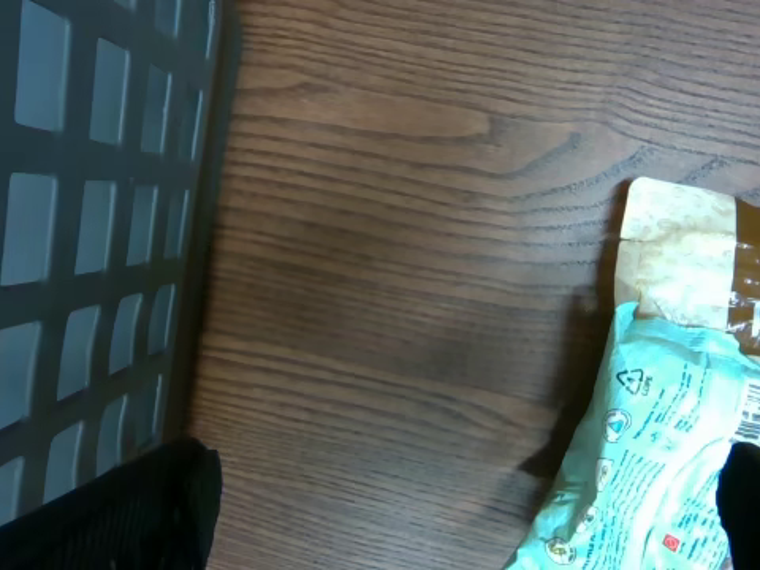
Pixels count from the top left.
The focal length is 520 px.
(1) Still short of the pale green packet seen at [686, 401] after the jaws advance 10 cm straight ahead?
Solution: No
(2) Exercise: find the lateral displacement from the fingertips to the pale green packet seen at [686, 401]. Measure in cm. Answer in a sentence.
Solution: The off-center distance of the pale green packet seen at [686, 401] from the gripper centerline is 8.1 cm right.
